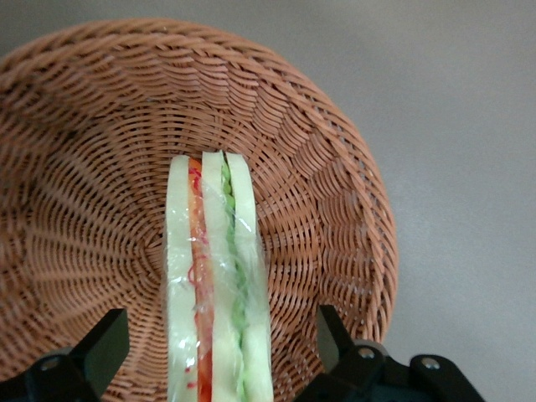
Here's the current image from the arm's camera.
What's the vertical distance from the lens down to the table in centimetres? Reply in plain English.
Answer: The camera is 24.5 centimetres above the table.
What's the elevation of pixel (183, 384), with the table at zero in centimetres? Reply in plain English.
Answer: Pixel (183, 384) is 12.2 centimetres above the table.
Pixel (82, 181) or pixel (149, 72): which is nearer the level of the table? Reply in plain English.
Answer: Of pixel (82, 181) and pixel (149, 72), pixel (82, 181) is lower.
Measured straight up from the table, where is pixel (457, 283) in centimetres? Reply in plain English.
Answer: Measured up from the table, pixel (457, 283) is at 0.0 centimetres.
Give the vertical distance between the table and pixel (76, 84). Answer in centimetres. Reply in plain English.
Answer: Pixel (76, 84) is 3.8 centimetres above the table.
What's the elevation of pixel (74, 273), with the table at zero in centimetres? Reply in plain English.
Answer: Pixel (74, 273) is 1.5 centimetres above the table.
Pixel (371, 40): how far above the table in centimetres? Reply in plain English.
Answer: Pixel (371, 40) is 0.0 centimetres above the table.
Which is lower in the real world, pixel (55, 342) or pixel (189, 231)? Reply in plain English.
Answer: The one that's lower is pixel (55, 342).
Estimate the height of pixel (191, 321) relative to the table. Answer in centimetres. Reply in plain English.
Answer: Measured up from the table, pixel (191, 321) is at 10.8 centimetres.
